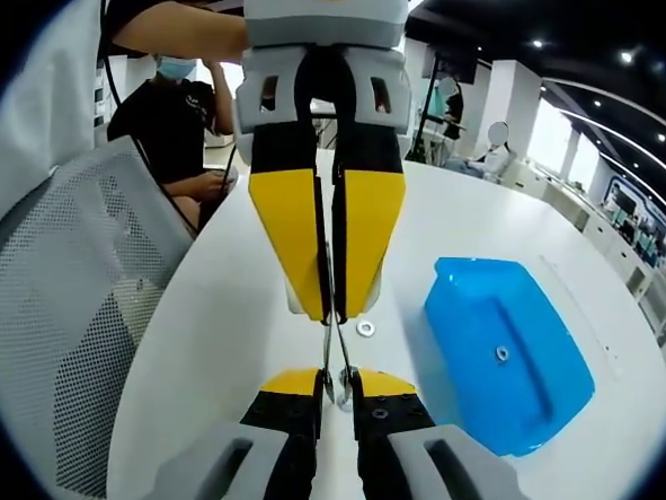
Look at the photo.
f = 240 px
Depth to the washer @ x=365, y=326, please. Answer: 19.0 centimetres.
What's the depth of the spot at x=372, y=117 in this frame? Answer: Roughly 8.1 centimetres.
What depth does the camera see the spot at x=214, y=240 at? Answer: Its depth is about 26.2 centimetres.
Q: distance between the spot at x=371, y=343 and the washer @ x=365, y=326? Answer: Looks like 1.7 centimetres.
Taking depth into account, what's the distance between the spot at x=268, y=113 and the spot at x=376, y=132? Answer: Best guess: 4.1 centimetres.
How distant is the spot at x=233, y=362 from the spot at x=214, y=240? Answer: That's roughly 16.2 centimetres.
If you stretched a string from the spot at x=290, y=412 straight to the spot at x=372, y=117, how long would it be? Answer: Close to 10.9 centimetres.
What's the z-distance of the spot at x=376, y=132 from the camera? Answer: Maybe 7.9 centimetres.
